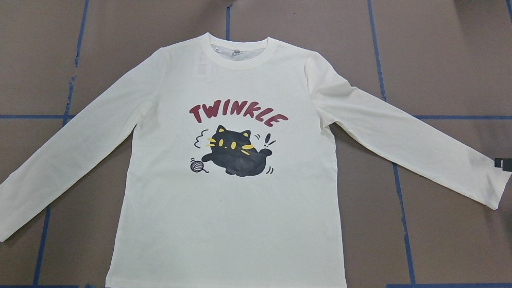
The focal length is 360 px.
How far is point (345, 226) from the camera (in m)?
0.806
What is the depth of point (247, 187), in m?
0.827
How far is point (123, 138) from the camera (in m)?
0.861
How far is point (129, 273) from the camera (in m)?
0.762
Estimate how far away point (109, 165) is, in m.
0.854
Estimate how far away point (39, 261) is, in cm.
76.9
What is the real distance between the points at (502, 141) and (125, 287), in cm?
95.0
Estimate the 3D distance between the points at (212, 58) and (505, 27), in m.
0.827
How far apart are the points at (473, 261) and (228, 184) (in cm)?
56.3
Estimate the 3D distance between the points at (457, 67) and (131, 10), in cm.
90.9
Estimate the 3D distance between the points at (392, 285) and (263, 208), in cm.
31.5
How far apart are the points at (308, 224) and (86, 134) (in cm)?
56.8
